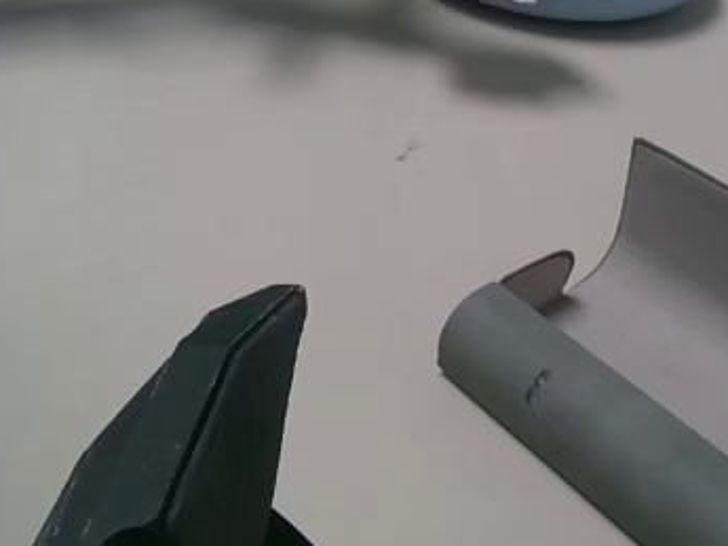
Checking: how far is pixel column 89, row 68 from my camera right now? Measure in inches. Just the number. 14.6
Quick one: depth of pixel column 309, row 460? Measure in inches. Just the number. 8.7
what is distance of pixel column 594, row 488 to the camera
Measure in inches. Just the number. 8.3
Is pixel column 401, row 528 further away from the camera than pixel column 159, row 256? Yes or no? no
